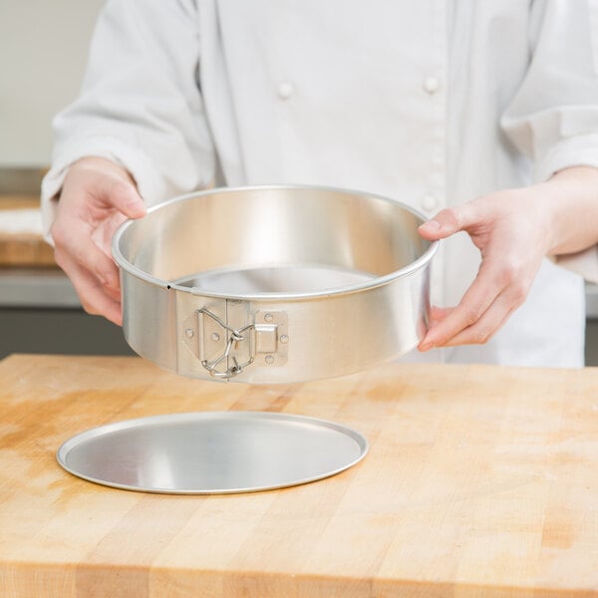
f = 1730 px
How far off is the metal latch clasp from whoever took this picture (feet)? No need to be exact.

4 ft

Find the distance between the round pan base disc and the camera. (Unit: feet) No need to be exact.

5 ft

